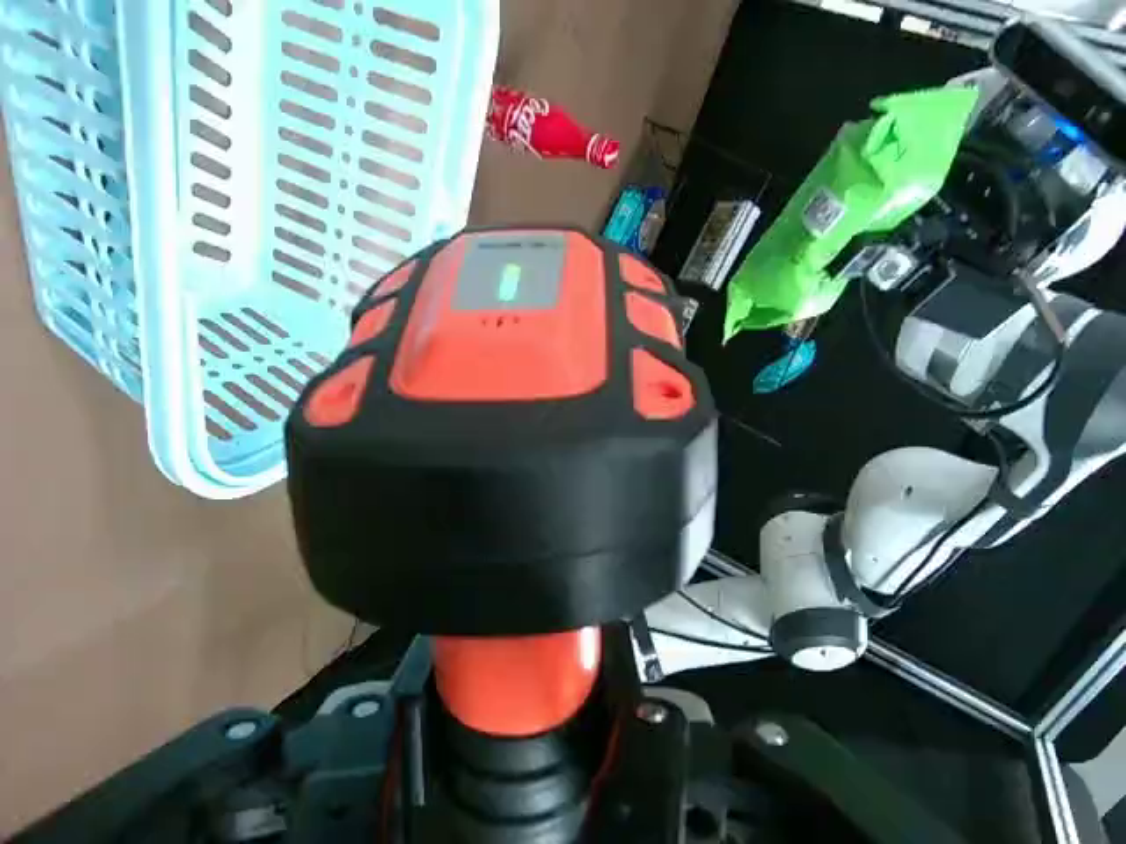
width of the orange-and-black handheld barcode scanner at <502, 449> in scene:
6.4 centimeters
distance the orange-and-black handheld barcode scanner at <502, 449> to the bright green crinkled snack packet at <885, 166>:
28.1 centimeters
